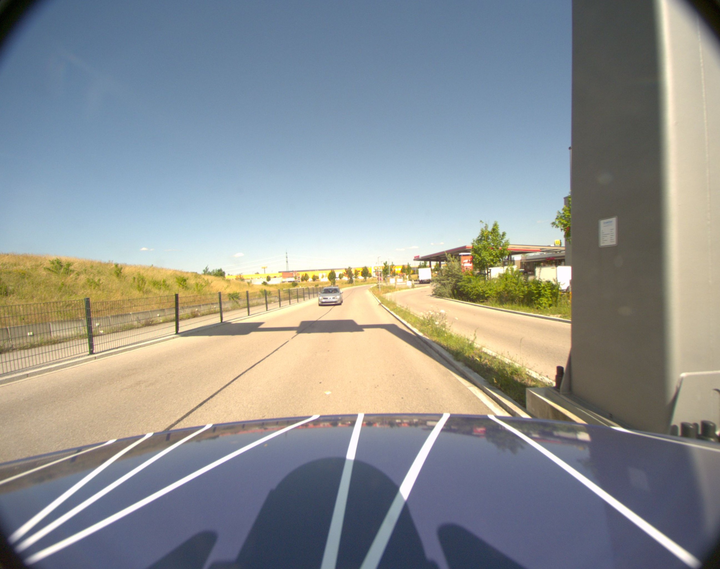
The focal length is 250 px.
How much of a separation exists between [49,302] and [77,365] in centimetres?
1317

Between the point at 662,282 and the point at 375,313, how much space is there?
13.2 m

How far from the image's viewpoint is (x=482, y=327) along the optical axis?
858 cm

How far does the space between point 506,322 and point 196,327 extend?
42.6ft

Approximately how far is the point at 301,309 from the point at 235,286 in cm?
2196

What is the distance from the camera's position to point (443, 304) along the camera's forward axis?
16.5 metres

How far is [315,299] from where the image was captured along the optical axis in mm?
29144

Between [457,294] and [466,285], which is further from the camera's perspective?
[457,294]

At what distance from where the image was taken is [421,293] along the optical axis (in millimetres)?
30170

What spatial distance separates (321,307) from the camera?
1894 cm

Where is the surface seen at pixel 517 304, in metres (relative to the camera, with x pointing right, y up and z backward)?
(6.97, -0.77, -11.26)

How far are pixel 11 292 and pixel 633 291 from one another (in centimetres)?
2255

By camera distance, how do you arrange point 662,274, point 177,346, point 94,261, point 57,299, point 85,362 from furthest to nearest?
point 94,261, point 57,299, point 177,346, point 85,362, point 662,274

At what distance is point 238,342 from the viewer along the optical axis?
7.91m

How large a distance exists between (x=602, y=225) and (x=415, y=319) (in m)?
9.09

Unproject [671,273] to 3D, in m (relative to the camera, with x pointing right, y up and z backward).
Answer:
(1.85, 0.08, -1.51)

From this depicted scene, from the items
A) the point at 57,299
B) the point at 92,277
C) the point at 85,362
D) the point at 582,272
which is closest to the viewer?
the point at 582,272

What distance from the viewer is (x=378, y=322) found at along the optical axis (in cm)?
1096

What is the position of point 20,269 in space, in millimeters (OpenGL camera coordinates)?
(-21773, 1130, -16169)

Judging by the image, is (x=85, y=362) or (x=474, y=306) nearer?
(x=85, y=362)

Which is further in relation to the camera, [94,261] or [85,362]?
[94,261]

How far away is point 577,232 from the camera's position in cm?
209

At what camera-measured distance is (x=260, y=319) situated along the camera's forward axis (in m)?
13.2
